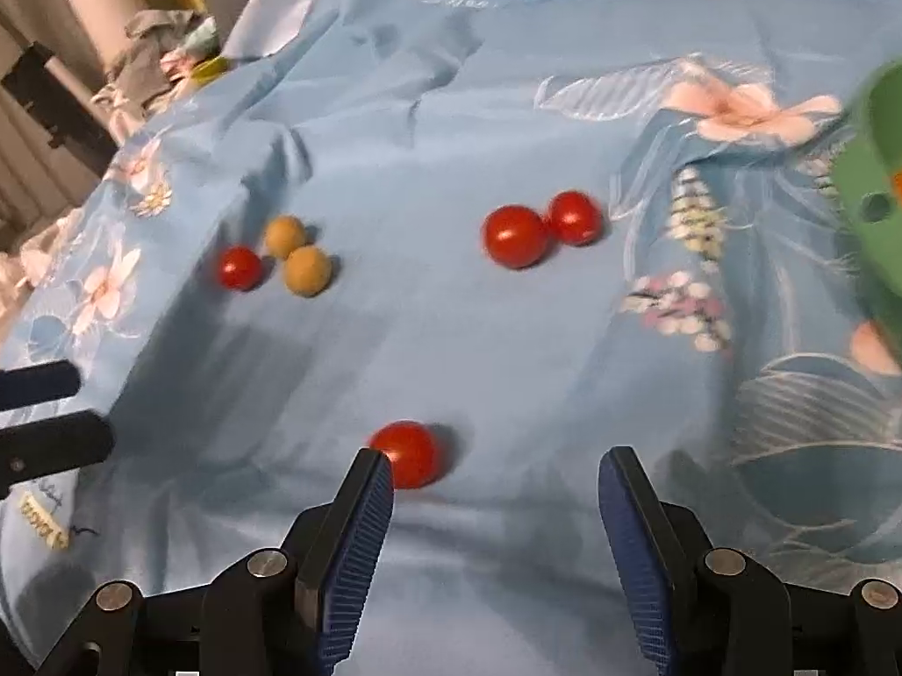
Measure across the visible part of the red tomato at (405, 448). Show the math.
Physical span ≈ 2.6 cm
Endpoints: (390, 424), (427, 483)
Span in pixels = √((427 − 390)² + (483 − 424)²) = 70 px
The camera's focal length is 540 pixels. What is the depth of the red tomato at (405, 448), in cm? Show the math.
Depth = focal length × physical span ÷ span in pixels = 540 × 2.6 ÷ 70 = 20.1 cm
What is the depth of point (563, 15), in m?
0.45
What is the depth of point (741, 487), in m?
0.17
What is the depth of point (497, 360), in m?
0.23
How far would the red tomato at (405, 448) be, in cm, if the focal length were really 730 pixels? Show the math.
Depth = focal length × physical span ÷ span in pixels = 730 × 2.6 ÷ 70 = 27.1 cm
